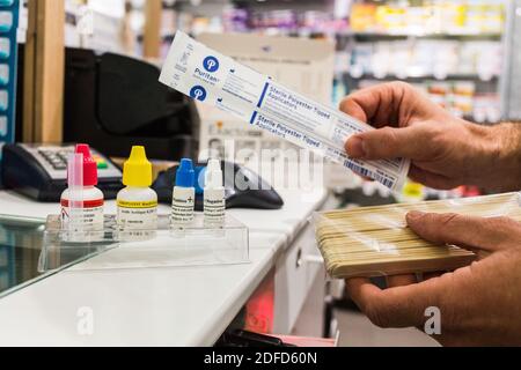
**Question:** What's the distance to the sterile applicator package from the camera position? Give it in cm. Tell me briefly.
**Answer:** That's 75.1 centimeters.

**Question:** What's nearer the camera in this picture, the plastic holder tray or the black electronic device near 122,108? Tell me briefly.
**Answer:** I'd say the plastic holder tray.

**Question:** Depth of the surface at 2,75 from the viewer? Give it in cm. Tell me briefly.
**Answer:** I'd estimate 96.8 centimeters.

**Question:** Give me the direct distance from the dropper bottle with yellow cap near 137,194 to the surface at 357,101. Give it in cm. Tell me briefly.
**Answer:** That's roughly 33.0 centimeters.

**Question:** From where the camera stands, is the surface at 26,164 or the dropper bottle with red cap near 82,193 closer? Tell me briefly.
**Answer:** Closer: the dropper bottle with red cap near 82,193

